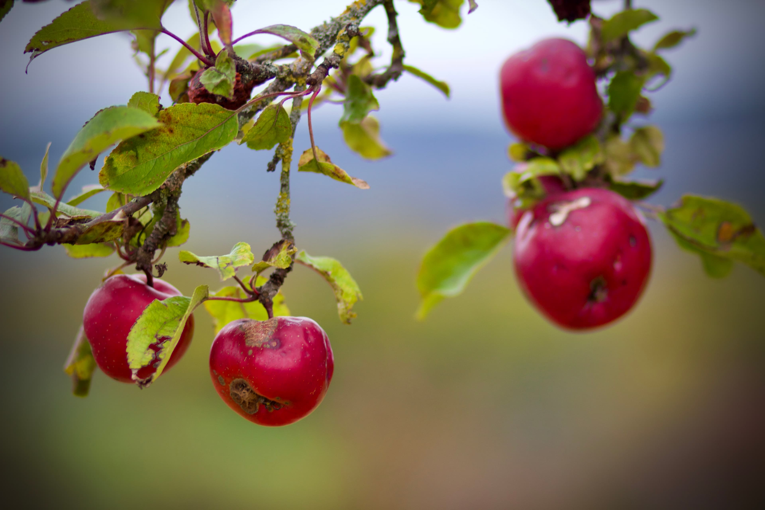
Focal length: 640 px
the curled leaf seen at <336, 282> z-depth (cm)	28.7
